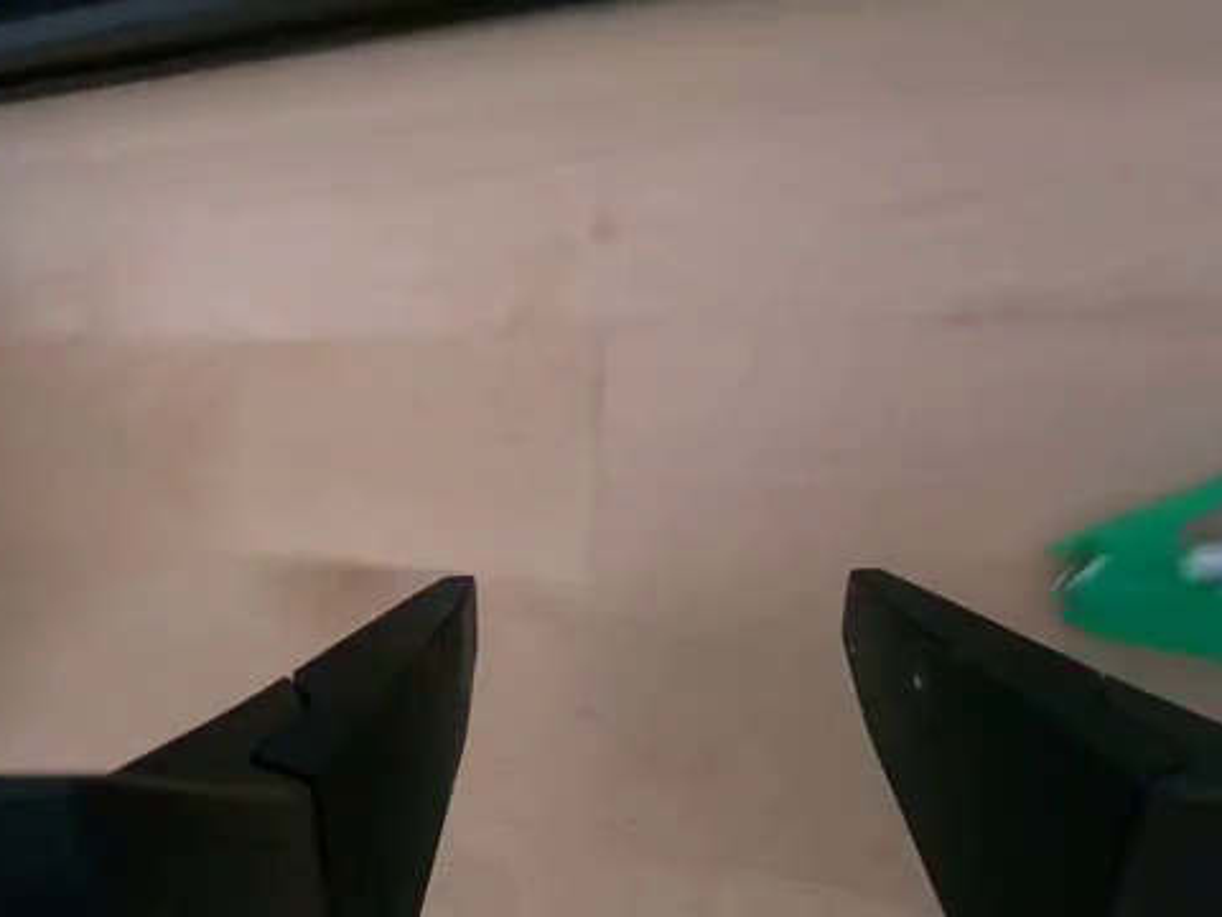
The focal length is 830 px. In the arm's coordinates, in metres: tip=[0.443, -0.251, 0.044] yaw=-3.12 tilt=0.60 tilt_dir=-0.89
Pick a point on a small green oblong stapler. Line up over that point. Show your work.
Small green oblong stapler: pixel (1144, 594)
Where the gripper would land: (726, 590)
Error right in the picture ≈ 0.060 m
Error up in the picture ≈ 0.002 m
Picture right, in the arm's axes = (cos(yaw), sin(yaw)) = (cos(-3.12), sin(-3.12)) = (-1.000, -0.022)
Picture up, in the arm's axes = (-sin(yaw), cos(yaw)) = (0.022, -1.000)
Move = error right × picture right + error up × picture up = 0.060 × (-1.000, -0.022) + 0.002 × (0.022, -1.000) = (-0.060, -0.003) m
Goal = tip + move = (0.443, -0.251) + (-0.060, -0.003) = (0.383, -0.254) m
Distance to move = √((-0.060)² + (-0.003)²) = 0.060 m
Lined up already (within 0.02 m)? 0.060 ≥ 0.02, so no
